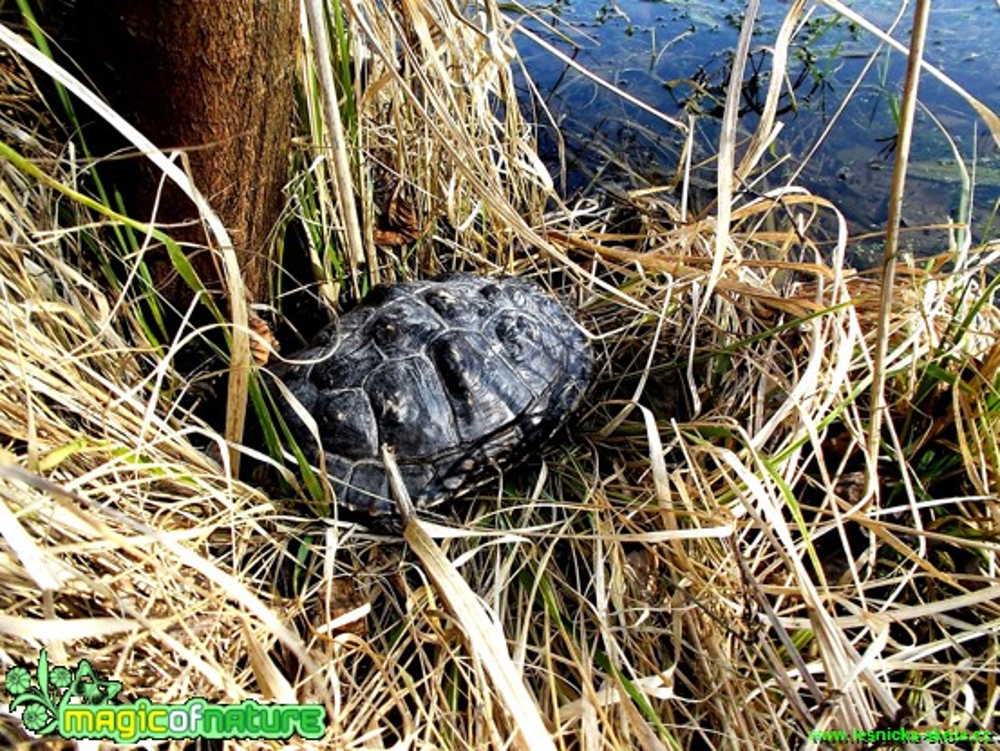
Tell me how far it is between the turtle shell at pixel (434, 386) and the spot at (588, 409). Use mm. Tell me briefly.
Just about 102 millimetres.
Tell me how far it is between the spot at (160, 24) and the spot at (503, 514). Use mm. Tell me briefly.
Just about 286 millimetres.
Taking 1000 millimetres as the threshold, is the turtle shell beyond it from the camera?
no
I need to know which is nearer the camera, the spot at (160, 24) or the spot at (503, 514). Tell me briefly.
The spot at (160, 24), I think.
